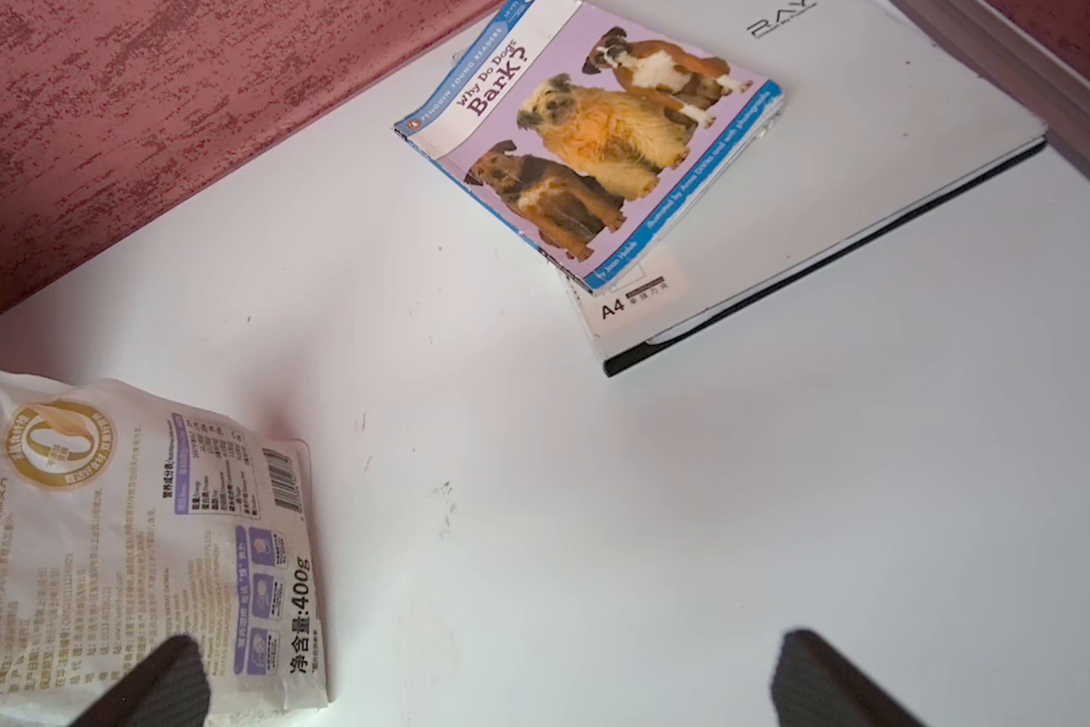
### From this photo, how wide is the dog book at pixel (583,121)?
15.2 cm

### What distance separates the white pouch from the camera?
25.6 cm

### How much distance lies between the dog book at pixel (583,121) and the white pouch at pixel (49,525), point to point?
35.0 cm

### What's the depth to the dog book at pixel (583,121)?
38.9 cm

